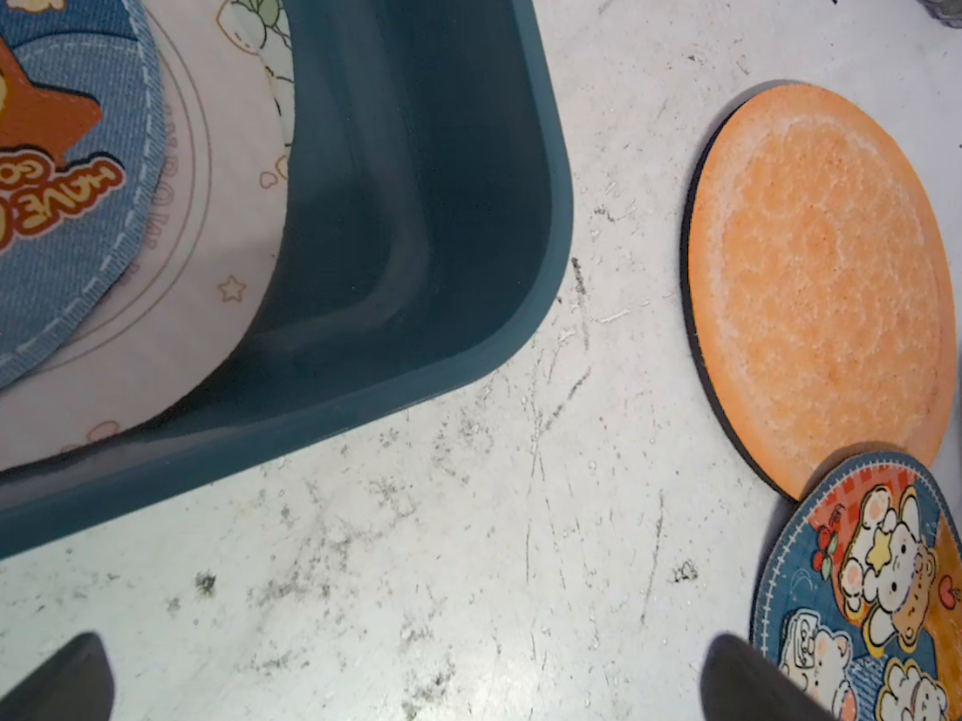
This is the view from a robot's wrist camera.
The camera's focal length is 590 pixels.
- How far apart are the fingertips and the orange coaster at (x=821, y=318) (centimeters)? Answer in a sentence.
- Right now, the orange coaster at (x=821, y=318) is 30.1 centimeters from the gripper tips.
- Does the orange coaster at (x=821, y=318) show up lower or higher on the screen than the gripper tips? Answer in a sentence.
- The orange coaster at (x=821, y=318) is higher in the photo.
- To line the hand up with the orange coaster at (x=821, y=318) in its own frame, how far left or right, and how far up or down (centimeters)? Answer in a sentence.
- To line the gripper up with the orange coaster at (x=821, y=318) in its own frame, it should move 20.9 centimeters right and 4.2 centimeters down.
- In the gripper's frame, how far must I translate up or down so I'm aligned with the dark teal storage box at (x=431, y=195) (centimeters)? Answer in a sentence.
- The gripper's vertical error to the dark teal storage box at (x=431, y=195), expressed in its own frame, is 3.4 centimeters up.
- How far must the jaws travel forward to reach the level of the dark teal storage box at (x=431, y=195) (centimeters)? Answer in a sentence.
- The axial distance from the jaws to the dark teal storage box at (x=431, y=195) is 14.9 centimeters.
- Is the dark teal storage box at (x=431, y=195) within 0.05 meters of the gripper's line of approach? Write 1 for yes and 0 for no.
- 1
